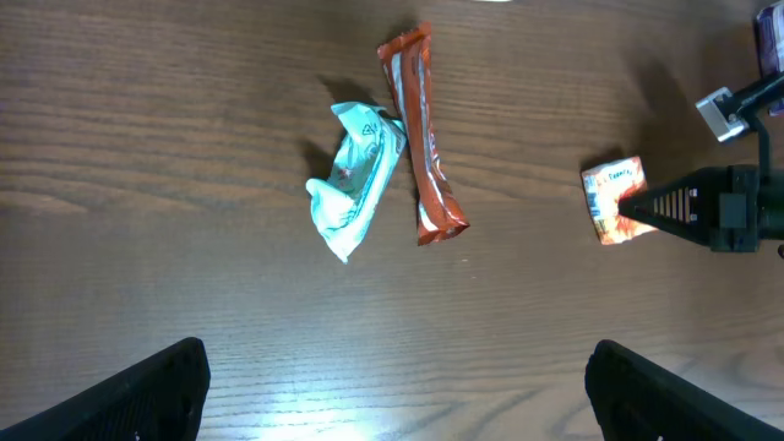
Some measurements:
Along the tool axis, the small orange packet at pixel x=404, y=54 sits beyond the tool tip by 10.7 in.
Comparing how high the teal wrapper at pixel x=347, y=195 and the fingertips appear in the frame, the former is higher.
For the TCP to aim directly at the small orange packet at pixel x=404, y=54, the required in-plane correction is 0.3 in right and 2.1 in up.
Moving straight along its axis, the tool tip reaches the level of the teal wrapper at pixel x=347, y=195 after 7.7 in.
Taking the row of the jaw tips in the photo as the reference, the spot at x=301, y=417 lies below it.
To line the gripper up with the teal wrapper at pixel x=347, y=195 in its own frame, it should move 1.3 in left and 1.5 in down.
